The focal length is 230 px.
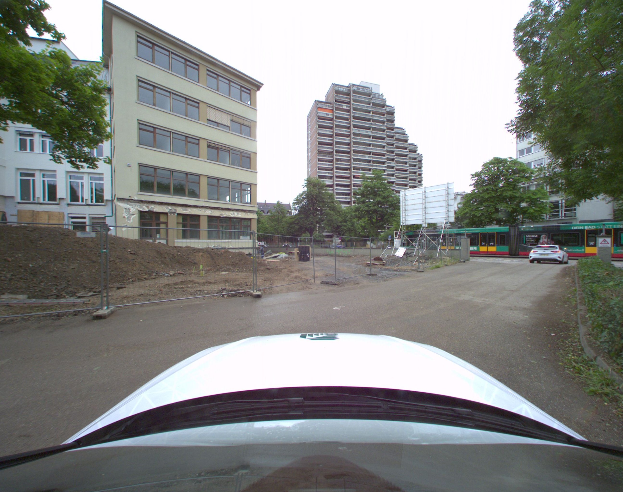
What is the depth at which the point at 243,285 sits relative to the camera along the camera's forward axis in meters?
8.93

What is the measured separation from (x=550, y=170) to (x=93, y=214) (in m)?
34.5

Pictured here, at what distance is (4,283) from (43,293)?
1024 mm

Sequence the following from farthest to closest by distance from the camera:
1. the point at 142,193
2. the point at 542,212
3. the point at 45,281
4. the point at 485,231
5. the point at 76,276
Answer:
the point at 542,212
the point at 485,231
the point at 142,193
the point at 76,276
the point at 45,281

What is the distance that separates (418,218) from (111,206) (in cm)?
3107

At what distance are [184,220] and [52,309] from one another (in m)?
25.4

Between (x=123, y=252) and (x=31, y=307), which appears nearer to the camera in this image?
(x=31, y=307)

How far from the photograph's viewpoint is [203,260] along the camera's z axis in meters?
14.6

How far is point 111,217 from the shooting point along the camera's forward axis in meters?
24.3

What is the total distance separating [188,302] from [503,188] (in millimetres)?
38919

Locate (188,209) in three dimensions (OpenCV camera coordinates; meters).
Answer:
(-12.84, -3.49, 23.55)

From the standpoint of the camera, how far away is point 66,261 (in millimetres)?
8629

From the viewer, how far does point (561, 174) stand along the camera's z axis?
6835 millimetres

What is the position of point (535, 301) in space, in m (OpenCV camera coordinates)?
(5.73, 1.46, 6.09)

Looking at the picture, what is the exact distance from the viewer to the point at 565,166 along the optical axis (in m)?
7.16

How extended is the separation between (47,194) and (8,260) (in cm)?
2868

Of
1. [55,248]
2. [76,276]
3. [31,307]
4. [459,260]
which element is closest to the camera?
[31,307]

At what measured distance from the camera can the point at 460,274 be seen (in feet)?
38.8

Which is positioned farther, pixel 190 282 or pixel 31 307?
pixel 190 282

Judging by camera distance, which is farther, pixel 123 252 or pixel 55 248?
pixel 123 252

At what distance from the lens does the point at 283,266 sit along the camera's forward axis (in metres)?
17.2

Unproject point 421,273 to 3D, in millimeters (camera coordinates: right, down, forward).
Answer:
(5669, 1557, 12514)

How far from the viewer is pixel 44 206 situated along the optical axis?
75.3 ft
